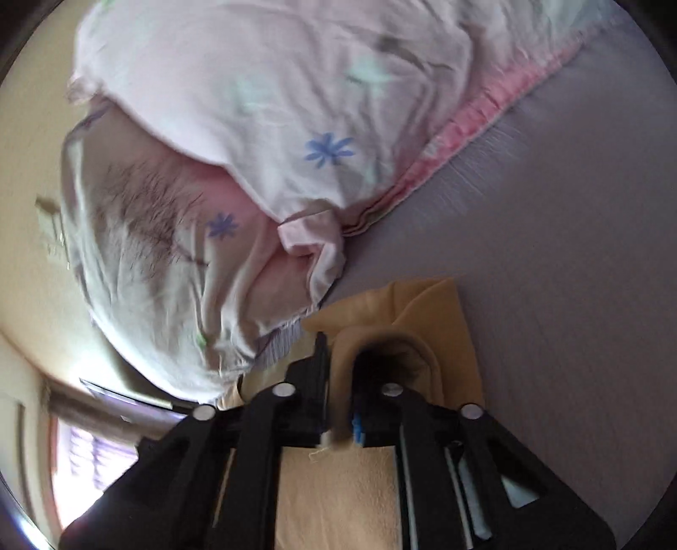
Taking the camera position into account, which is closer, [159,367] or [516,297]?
[516,297]

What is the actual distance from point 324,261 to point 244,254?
0.232 feet

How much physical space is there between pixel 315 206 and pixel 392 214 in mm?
53

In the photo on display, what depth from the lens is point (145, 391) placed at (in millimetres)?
717

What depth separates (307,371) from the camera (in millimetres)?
89

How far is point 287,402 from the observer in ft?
0.23

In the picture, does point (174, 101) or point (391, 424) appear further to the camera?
point (174, 101)

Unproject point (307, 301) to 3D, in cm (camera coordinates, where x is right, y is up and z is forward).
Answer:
(-2.2, -1.8, 20.4)

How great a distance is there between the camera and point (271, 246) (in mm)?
201

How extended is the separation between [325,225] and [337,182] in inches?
1.32

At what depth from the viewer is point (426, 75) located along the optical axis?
0.08 metres

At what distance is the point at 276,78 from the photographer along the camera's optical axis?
82 mm

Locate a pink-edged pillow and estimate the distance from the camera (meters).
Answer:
[262, 140], 0.111 meters

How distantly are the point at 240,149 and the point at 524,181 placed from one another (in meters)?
0.14

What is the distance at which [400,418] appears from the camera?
65 millimetres

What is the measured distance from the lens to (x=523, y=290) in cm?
8.2

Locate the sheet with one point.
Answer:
(571,253)

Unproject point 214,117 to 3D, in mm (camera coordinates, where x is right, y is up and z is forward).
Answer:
(-60, 79, 101)

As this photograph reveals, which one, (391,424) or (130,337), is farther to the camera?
(130,337)
